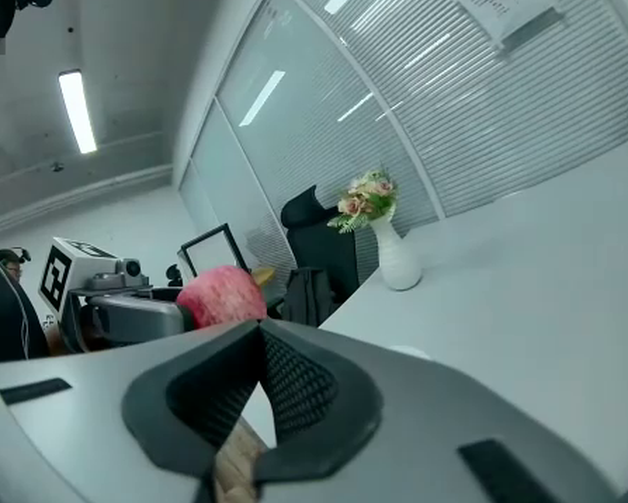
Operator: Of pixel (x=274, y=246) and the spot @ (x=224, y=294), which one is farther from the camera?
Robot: pixel (x=274, y=246)
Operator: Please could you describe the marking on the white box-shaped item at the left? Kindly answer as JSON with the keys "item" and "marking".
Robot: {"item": "white box-shaped item", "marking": "black and white square marker pattern"}
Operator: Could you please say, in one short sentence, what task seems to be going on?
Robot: A gripper seems to be handling a light brown, wood-like item at a white table, though the exact goal isn't clear.
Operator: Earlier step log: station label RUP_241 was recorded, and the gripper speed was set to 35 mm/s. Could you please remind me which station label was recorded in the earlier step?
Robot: RUP_241
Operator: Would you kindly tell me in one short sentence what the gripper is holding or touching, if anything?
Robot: It seems to be touching or holding a light brown item that looks like wood, seen between its fingers.
